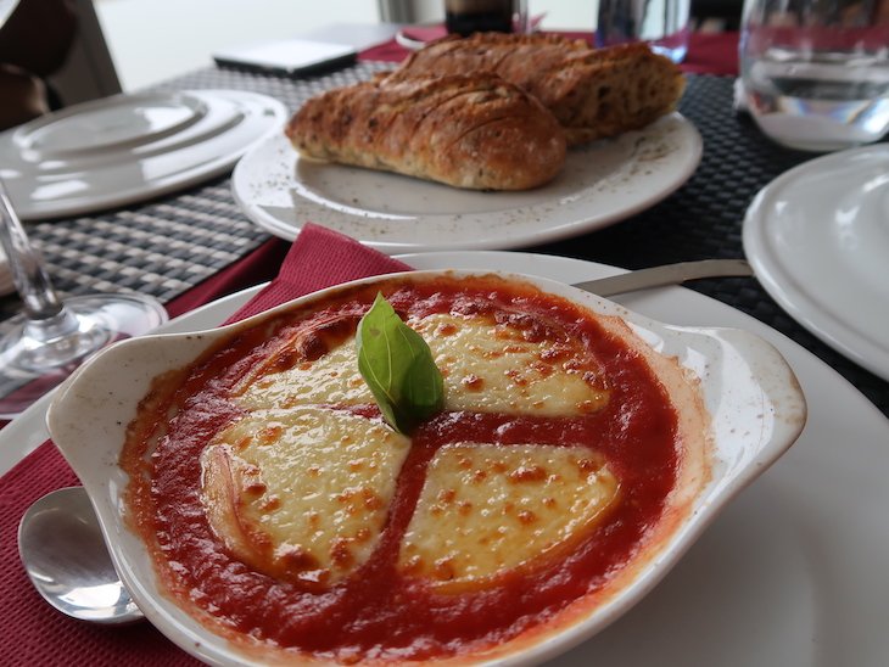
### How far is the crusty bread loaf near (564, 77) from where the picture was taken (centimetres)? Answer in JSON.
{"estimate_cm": 49.2}

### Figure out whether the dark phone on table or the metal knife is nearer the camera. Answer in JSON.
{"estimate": "metal knife"}

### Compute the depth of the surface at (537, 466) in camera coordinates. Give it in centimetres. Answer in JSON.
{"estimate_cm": 27.3}

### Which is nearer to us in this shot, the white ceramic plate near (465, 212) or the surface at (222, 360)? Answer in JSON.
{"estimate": "surface at (222, 360)"}

